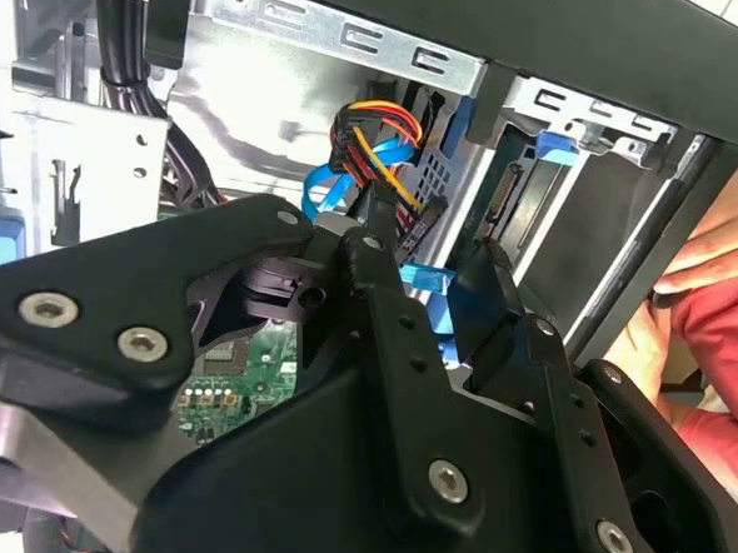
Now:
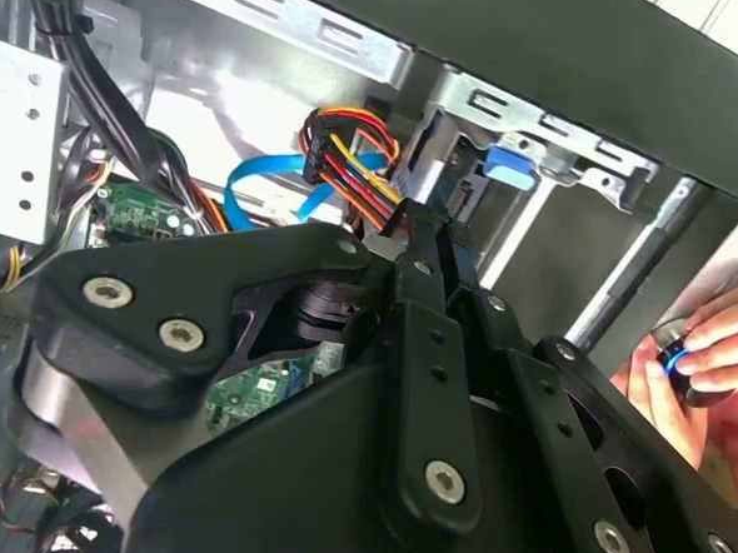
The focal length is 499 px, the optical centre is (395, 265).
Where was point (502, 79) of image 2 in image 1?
[563, 78]
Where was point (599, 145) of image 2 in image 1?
[635, 120]
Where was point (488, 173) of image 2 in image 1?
[541, 156]
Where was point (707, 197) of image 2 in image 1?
[715, 148]
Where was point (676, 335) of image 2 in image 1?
hidden
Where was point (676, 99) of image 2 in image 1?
[696, 74]
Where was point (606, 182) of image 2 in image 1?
[631, 146]
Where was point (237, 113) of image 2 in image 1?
[230, 112]
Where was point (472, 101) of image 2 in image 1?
[537, 100]
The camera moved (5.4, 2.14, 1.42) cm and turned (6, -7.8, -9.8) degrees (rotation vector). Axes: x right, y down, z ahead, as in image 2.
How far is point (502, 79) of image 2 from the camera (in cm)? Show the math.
In image 1: (563, 78)
Lens distortion: small
Without the rotation = (563, 78) rotated by (-6, 7.8, 9.8) degrees = (662, 164)
Parallax in x = 662 - 502 = 160 px
Pixels from centre = 662 - 395 = 267 px
Depth = (focal length × move right - pixels from centre × move ahead) / parallax = (499 × 5.4 - 267 × 1.42) / 160 = (2694.6 - 379.14) / 160 = 2315.46 / 160 = 14.5 cm
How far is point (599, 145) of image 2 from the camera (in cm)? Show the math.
In image 1: (635, 120)
Lens distortion: small
Without the rotation = (635, 120) rotated by (-6, 7.8, 9.8) degrees = (737, 217)
Parallax in x = 737 - 599 = 138 px
Pixels from centre = 737 - 395 = 342 px
Depth = (focal length × move right - pixels from centre × move ahead) / parallax = (499 × 5.4 - 342 × 1.42) / 138 = (2694.6 - 485.64) / 138 = 2208.96 / 138 = 16.0 cm
